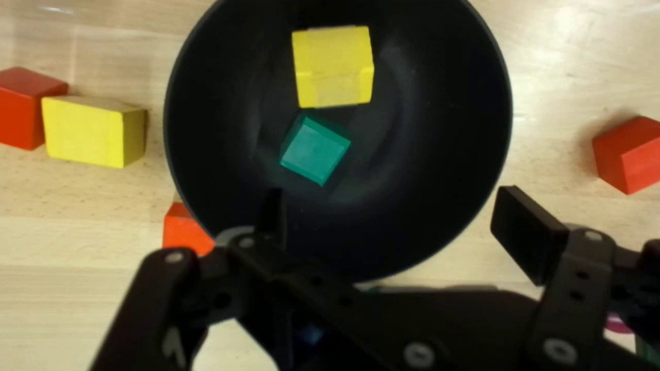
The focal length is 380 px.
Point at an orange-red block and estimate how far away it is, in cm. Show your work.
Location: (626, 147)
Edges: (626, 122), (626, 194)
Size in the image = 194 - 122 = 72 px
True size ≈ 5.0 cm
Depth = focal length * true size / size in the image = 380 * 5.0 / 72 = 26.4 cm
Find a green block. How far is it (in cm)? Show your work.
Location: (315, 147)
Edges: (301, 174), (327, 121)
Size in the image = sqrt((327 - 301)^2 + (174 - 121)^2) = 59 px
True size ≈ 3.6 cm
Depth = focal length * true size / size in the image = 380 * 3.6 / 59 = 23.2 cm
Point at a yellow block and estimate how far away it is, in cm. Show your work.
Location: (333, 58)
Edges: (330, 28), (337, 105)
Size in the image = sqrt((337 - 330)^2 + (105 - 28)^2) = 77 px
True size ≈ 4.0 cm
Depth = focal length * true size / size in the image = 380 * 4.0 / 77 = 19.7 cm
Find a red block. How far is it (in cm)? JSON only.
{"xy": [26, 85], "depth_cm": 20.0}
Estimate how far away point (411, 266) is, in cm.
21.9
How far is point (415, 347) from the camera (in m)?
0.068
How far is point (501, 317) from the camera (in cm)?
8.7
